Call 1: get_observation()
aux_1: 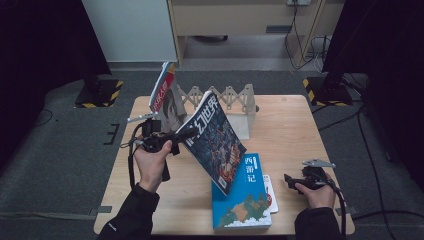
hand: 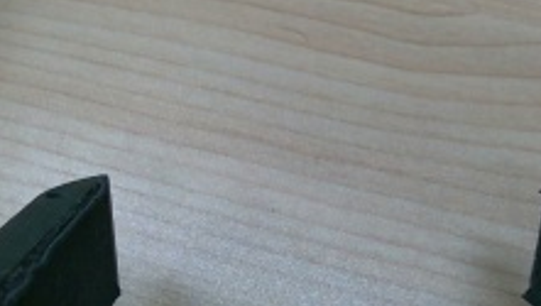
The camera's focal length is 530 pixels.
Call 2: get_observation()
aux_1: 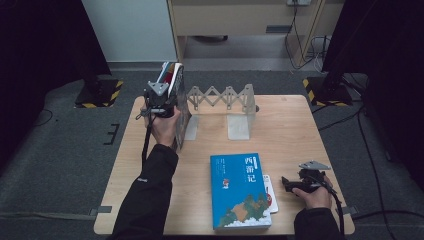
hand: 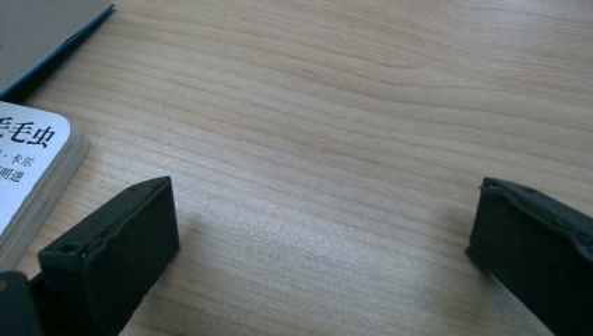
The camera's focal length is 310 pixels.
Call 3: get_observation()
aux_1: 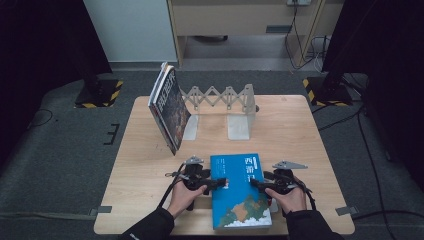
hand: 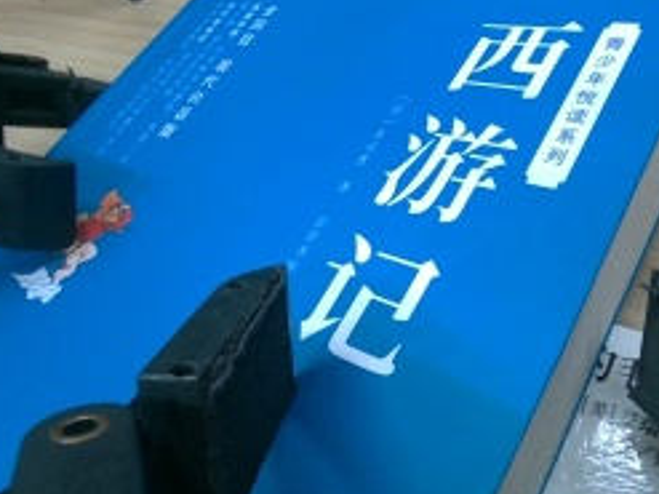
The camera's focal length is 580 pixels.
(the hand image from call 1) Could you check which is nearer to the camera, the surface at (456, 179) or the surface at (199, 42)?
The nearer one is the surface at (456, 179).
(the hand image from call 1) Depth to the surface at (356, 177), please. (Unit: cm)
Its depth is about 12.0 cm.
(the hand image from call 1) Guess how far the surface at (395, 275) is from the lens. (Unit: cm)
Approximately 10.9 cm.
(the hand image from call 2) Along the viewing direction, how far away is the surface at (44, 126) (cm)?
Depth: 10.3 cm.
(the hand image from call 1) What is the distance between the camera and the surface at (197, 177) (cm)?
It's about 12.3 cm away.
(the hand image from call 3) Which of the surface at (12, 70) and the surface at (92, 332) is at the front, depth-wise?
It looks like the surface at (92, 332) is nearer.
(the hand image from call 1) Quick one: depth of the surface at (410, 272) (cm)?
Depth: 10.9 cm.
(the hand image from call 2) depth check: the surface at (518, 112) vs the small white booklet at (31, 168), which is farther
It would be the surface at (518, 112).
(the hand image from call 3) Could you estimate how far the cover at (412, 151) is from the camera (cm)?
The camera is 11.0 cm from the cover at (412, 151).
